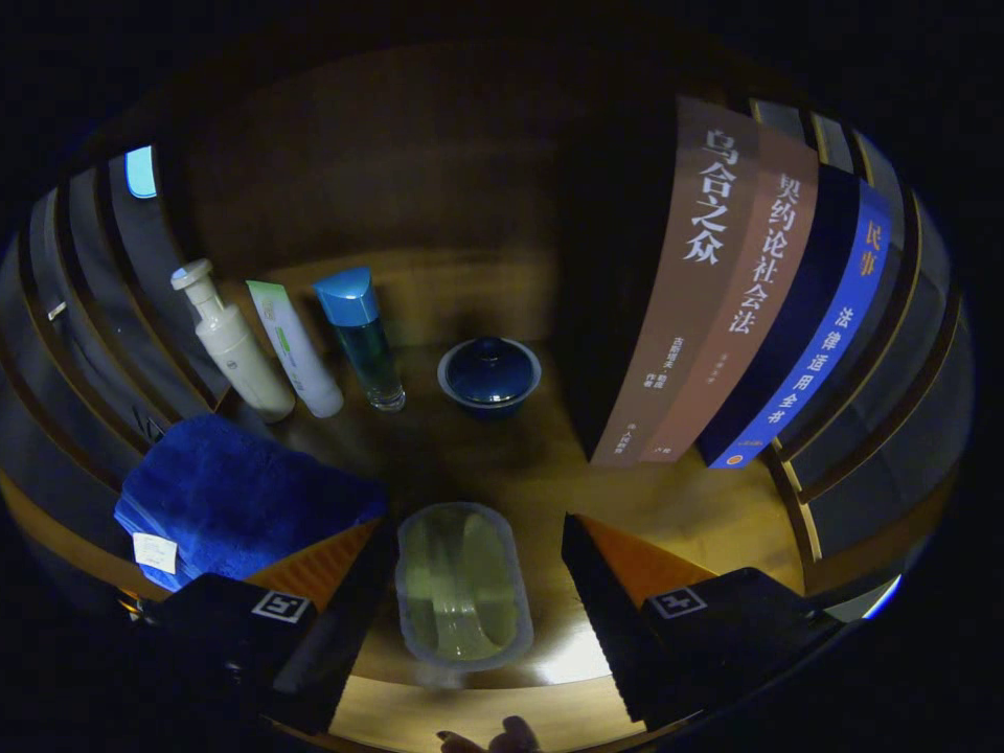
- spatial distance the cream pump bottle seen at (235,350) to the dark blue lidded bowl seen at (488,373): 8 in
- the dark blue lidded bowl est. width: 3 in
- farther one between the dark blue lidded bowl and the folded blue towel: The dark blue lidded bowl
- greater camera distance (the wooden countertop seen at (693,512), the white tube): The white tube
